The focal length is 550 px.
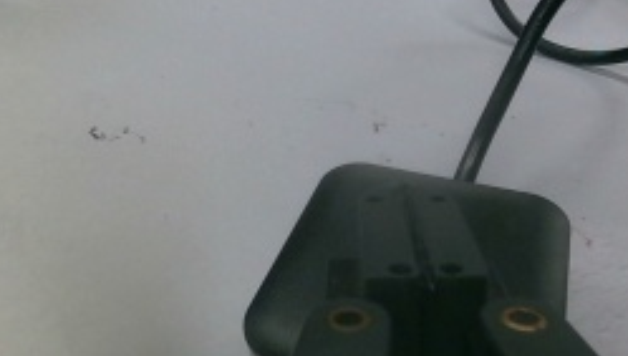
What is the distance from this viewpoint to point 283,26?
13.28 inches

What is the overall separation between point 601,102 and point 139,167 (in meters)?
0.215

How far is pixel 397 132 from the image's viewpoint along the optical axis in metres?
0.247

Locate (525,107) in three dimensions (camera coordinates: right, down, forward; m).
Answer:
(0.101, -0.034, 0.255)

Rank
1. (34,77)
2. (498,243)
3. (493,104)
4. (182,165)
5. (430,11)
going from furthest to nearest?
1. (430,11)
2. (34,77)
3. (182,165)
4. (493,104)
5. (498,243)

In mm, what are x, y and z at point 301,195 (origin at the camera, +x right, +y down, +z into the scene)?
(-5, 7, 219)

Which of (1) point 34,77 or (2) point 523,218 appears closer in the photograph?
(2) point 523,218

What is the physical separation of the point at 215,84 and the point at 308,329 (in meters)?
0.236

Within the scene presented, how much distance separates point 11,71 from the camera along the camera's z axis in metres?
0.314

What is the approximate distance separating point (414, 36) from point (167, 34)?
14.7 cm

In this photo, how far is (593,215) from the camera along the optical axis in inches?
7.82

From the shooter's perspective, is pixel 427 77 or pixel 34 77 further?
pixel 34 77

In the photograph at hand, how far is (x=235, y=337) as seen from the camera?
17.1 cm

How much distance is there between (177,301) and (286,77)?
0.479 ft

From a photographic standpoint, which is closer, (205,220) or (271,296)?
(271,296)

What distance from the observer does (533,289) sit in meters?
0.086

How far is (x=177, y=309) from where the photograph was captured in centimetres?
18.1

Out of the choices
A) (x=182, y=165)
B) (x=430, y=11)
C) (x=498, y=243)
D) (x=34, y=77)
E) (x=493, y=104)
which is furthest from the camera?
(x=430, y=11)

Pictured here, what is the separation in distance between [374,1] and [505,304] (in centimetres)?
31.5

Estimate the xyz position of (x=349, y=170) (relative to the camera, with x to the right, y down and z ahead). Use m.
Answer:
(0.008, -0.002, 0.129)

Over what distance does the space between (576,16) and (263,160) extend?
22.3 centimetres

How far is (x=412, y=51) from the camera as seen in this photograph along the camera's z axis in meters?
0.303

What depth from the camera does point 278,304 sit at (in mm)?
105
